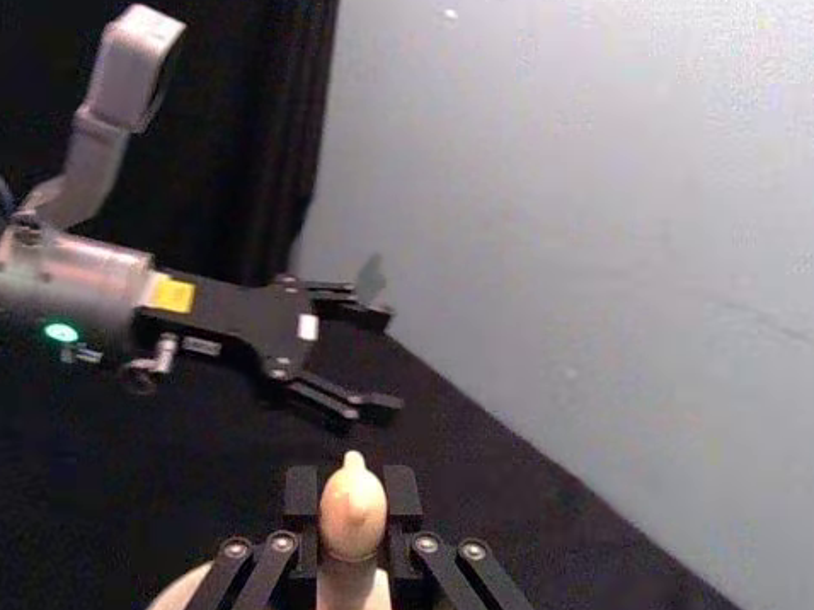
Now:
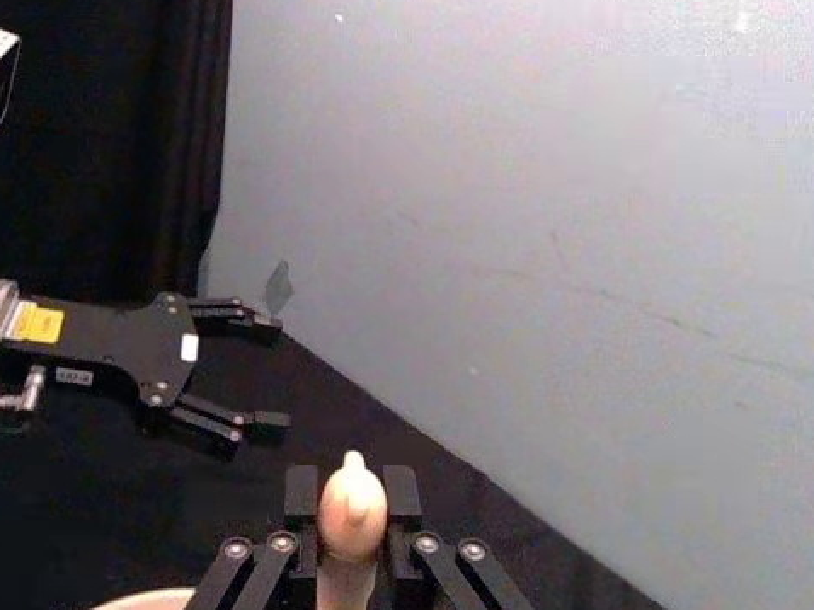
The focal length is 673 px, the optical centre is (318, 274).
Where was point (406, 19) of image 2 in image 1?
[521, 16]
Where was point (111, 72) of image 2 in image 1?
[220, 61]
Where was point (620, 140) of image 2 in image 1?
[748, 145]
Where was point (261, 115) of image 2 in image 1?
[363, 107]
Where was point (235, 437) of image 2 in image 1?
[350, 414]
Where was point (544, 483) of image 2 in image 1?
[640, 490]
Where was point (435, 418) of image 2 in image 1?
[527, 417]
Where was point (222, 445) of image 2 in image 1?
[336, 422]
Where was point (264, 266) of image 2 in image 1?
[357, 256]
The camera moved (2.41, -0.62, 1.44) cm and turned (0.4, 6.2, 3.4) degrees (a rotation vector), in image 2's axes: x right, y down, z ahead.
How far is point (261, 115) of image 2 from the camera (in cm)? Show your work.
Match in image 1: (363, 107)
Lens distortion: small
Corrected for the turn = (363, 107) rotated by (-0.4, -6.2, -3.4) degrees = (280, 112)
Disparity in x = 280 − 261 = 19 px
Pixels from centre = 280 − 318 = -38 px
Depth = (focal length × move right − pixels from centre × move ahead) / disparity = (673 × 2.41 − (-38) × 1.44) / 19 = (1621.93 − (-54.72)) / 19 = 1676.65 / 19 = 88.2 cm
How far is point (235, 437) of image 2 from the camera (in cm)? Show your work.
Match in image 1: (350, 414)
Lens distortion: small
Corrected for the turn = (350, 414) rotated by (-0.4, -6.2, -3.4) degrees = (286, 419)
Disparity in x = 286 − 235 = 51 px
Pixels from centre = 286 − 318 = -32 px
Depth = (focal length × move right − pixels from centre × move ahead) / disparity = (673 × 2.41 − (-32) × 1.44) / 51 = (1621.93 − (-46.08)) / 51 = 1668.01 / 51 = 32.7 cm
